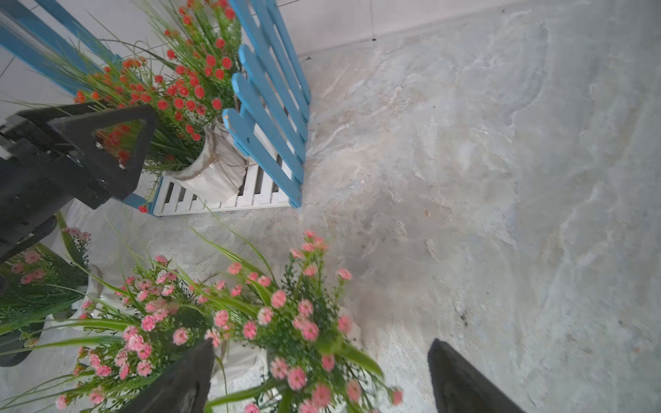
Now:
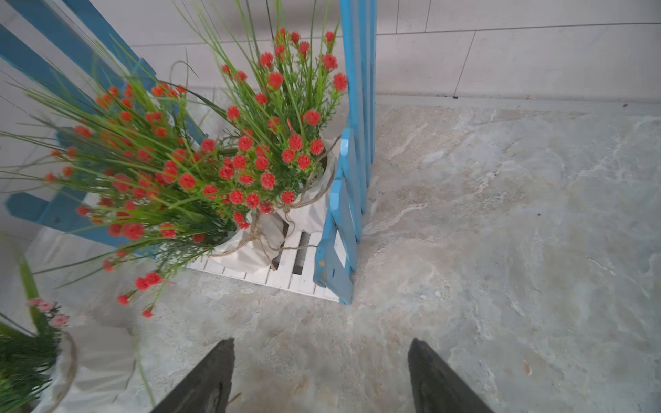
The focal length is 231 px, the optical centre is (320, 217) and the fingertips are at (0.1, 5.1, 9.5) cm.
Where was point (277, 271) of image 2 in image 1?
[243, 195]
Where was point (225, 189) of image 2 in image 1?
[172, 102]
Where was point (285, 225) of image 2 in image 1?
[245, 162]
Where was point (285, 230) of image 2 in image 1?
[245, 165]
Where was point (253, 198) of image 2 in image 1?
[190, 103]
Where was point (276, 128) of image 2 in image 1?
[199, 57]
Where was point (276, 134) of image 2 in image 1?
[200, 61]
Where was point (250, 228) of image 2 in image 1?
[208, 149]
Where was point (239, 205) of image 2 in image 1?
[183, 112]
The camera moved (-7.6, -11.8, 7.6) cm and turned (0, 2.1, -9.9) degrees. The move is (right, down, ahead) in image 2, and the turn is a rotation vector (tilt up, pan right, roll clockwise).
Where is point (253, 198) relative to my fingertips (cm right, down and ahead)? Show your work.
Same point in image 1: (190, 103)
Lens distortion: small, but non-square pixels can throw off triangulation
Estimated depth: about 15.8 cm
Right of the camera = (x - centre x) * depth / focal length = (253 - 320) * 15.8 / 231 = -4.6 cm
Down from the camera = (y - centre y) * depth / focal length = (198 - 217) * 15.8 / 231 = -1.3 cm
From the fingertips = (right, down, depth) - fingertips = (-4.6, -1.3, 15.8) - (0.1, 5.1, 9.5) = (-4.7, -6.4, 6.3) cm
Between the fingers? no
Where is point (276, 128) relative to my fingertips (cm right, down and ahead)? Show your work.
Same point in image 1: (199, 57)
Lens distortion: small, but non-square pixels can throw off triangulation
Estimated depth: about 16.7 cm
Right of the camera: about -3.2 cm
Down from the camera: about -6.0 cm
From the fingertips = (right, down, depth) - fingertips = (-3.2, -6.0, 16.7) - (0.1, 5.1, 9.5) = (-3.3, -11.1, 7.2) cm
Between the fingers? no
